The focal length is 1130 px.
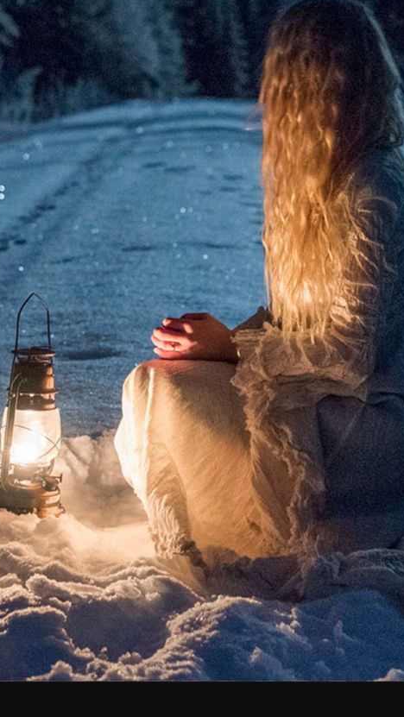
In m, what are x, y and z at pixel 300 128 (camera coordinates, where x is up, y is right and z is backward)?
(0.50, 0.22, -2.44)

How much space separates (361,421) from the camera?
2400mm

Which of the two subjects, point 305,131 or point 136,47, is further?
point 136,47

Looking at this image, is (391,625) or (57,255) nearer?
(391,625)

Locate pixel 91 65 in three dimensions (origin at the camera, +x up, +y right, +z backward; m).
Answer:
(6.80, -2.57, -25.92)

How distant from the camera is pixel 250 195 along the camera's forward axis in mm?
9563

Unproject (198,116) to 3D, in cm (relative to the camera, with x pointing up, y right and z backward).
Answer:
(393, -5, -1816)

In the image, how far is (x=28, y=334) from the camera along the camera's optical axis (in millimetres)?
5199

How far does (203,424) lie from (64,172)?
29.6 ft

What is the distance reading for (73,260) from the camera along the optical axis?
690 cm

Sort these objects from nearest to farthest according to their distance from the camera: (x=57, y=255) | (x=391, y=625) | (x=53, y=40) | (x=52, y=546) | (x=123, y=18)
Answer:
(x=391, y=625), (x=52, y=546), (x=57, y=255), (x=53, y=40), (x=123, y=18)

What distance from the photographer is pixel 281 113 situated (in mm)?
2487

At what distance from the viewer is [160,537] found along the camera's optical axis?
258cm

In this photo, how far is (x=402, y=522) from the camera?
2.46 metres

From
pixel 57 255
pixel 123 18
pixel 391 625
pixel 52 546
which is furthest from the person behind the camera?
pixel 123 18

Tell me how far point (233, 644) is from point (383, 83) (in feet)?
3.94

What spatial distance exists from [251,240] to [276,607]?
17.7ft

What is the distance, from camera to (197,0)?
32107 millimetres

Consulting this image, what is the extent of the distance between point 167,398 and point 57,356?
2170 mm

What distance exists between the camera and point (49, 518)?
283 cm

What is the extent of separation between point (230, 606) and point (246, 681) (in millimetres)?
301

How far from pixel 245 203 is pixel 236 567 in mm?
6872

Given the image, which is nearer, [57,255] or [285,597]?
[285,597]
